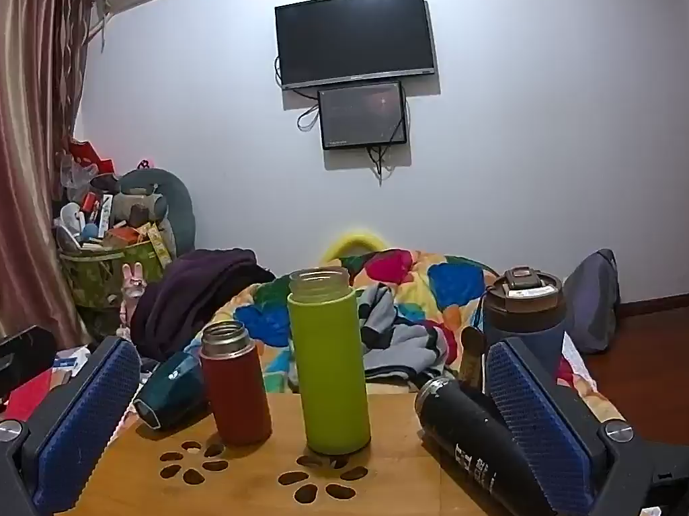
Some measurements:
<question>Of the TV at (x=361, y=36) and the green bottle, which object has the smaller physical size?</question>
<answer>green bottle</answer>
<question>Where the TV at (x=361, y=36) currently is, that's where the green bottle at (x=324, y=318) should go; what's the move in the camera's left/right, up/down and forward/back directions? (in millimetres)</question>
<answer>right 233, up 973 and forward 1465</answer>
